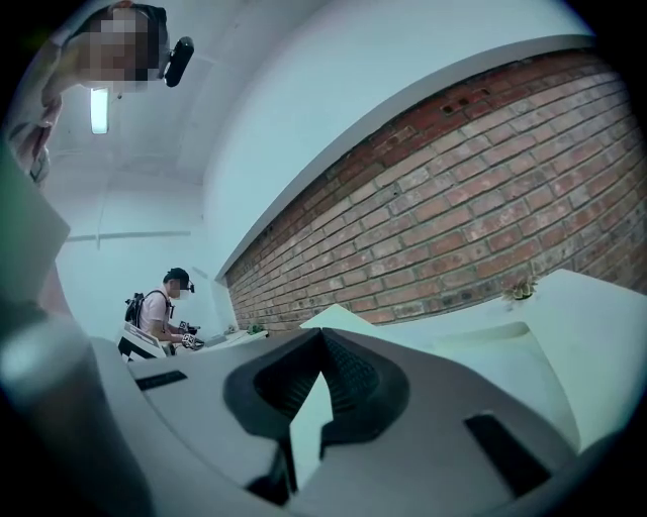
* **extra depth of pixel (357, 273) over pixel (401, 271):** 11.0 centimeters
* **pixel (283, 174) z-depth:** 64.5 centimeters
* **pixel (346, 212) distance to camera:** 61.9 centimeters
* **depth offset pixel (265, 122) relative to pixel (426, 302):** 30.7 centimeters
